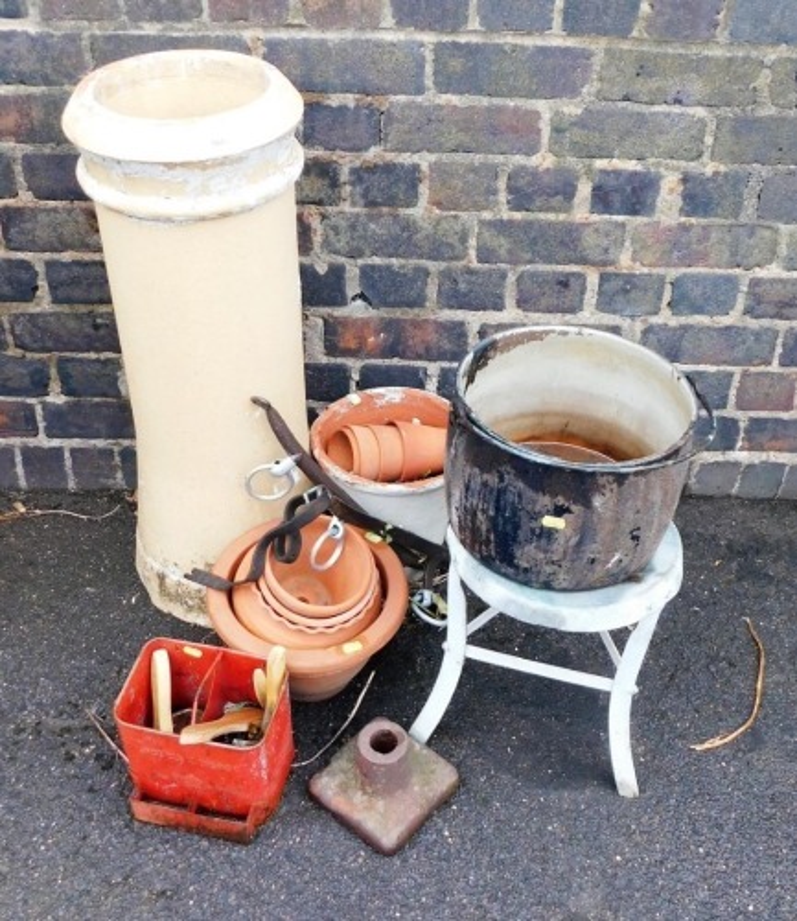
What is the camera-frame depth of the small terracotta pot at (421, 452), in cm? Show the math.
Edge pixels: (418, 422), (418, 480)
Actual span parallel to the image plane ≈ 14.2 cm
Span in the image = 480 − 422 = 58 px
Focal length ≈ 1080 px
Distance from the camera = focal length × actual span / span in the image = 1080 × 14.2 / 58 = 264.4 cm
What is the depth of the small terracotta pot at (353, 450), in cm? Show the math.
Edge pixels: (362, 425), (362, 478)
Actual span parallel to the image plane ≈ 12.9 cm
Span in the image = 478 − 425 = 53 px
Distance from the camera = focal length × actual span / span in the image = 1080 × 12.9 / 53 = 262.9 cm
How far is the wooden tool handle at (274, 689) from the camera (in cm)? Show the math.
Edge pixels: (271, 650), (266, 731)
Actual span parallel to the image plane ≈ 16.9 cm
Span in the image = √((271 − 266)² + (731 − 650)²) = 81 px
Distance from the camera = focal length × actual span / span in the image = 1080 × 16.9 / 81 = 225.3 cm
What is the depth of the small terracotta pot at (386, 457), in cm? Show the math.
Edge pixels: (385, 425), (391, 482)
Actual span parallel to the image plane ≈ 14.1 cm
Span in the image = √((391 − 385)² + (482 − 425)²) = 57 px
Distance from the camera = focal length × actual span / span in the image = 1080 × 14.1 / 57 = 267.2 cm
